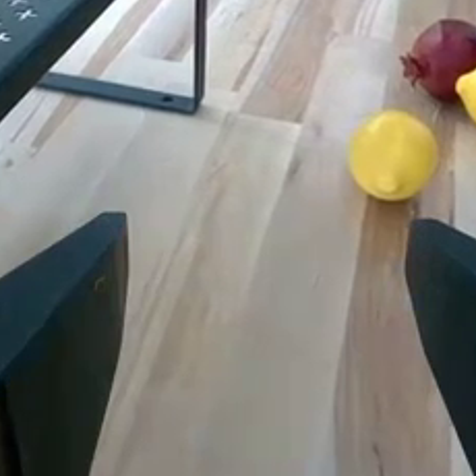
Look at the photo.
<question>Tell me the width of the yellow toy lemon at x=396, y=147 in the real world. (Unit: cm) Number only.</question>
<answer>4.5</answer>
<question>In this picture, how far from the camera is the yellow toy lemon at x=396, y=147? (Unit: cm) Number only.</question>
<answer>32.7</answer>
